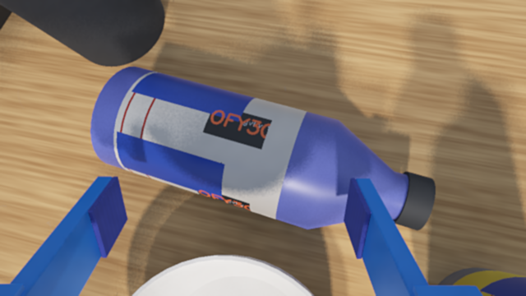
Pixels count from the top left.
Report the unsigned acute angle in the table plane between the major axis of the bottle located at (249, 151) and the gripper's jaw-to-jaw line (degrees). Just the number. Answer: 18
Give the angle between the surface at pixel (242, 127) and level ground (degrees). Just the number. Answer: 9
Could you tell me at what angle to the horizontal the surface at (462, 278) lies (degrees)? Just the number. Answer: 90
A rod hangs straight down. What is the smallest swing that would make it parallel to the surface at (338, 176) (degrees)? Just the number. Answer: 61
